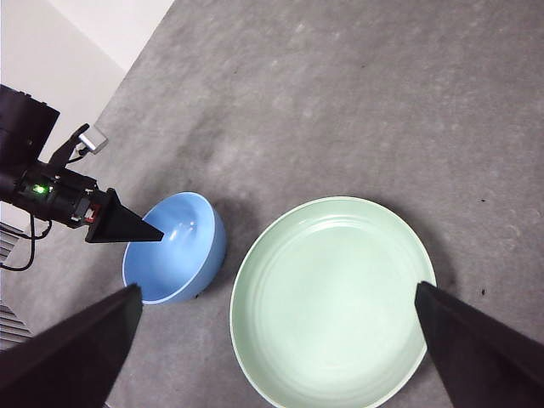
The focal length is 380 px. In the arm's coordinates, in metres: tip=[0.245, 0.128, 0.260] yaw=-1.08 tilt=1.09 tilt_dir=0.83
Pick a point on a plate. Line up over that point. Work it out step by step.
Plate: pixel (325, 331)
Spot straight below the gripper: (443, 401)
Offset right in the image ~ -0.086 m
Offset up in the image ~ 0.062 m
Image right, in the arm's axes = (cos(yaw), sin(yaw)) = (cos(-1.08), sin(-1.08)) = (0.471, -0.882)
Image up, in the arm's axes = (-sin(yaw), cos(yaw)) = (0.882, 0.471)
Move = offset right * image right + offset up * image up = -0.086 * (0.471, -0.882) + 0.062 * (0.882, 0.471) = (0.014, 0.105) m
Target = tip + move = (0.245, 0.128) + (0.014, 0.105) = (0.259, 0.233) m
Length of the move = sqrt(0.014**2 + 0.105**2) = 0.106 m
Lined up before the move (within 0.02 m)? 0.106 >= 0.02, so no
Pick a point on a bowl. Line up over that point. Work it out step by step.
Bowl: pixel (174, 268)
Spot straight below the gripper: (443, 401)
Offset right in the image ~ -0.278 m
Offset up in the image ~ 0.163 m
Image right, in the arm's axes = (cos(yaw), sin(yaw)) = (cos(-1.08), sin(-1.08)) = (0.471, -0.882)
Image up, in the arm's axes = (-sin(yaw), cos(yaw)) = (0.882, 0.471)
Move = offset right * image right + offset up * image up = -0.278 * (0.471, -0.882) + 0.163 * (0.882, 0.471) = (0.013, 0.322) m
Target = tip + move = (0.245, 0.128) + (0.013, 0.322) = (0.258, 0.450) m
Length of the move = sqrt(0.013**2 + 0.322**2) = 0.322 m
Lined up before the move (within 0.02 m)? 0.322 >= 0.02, so no
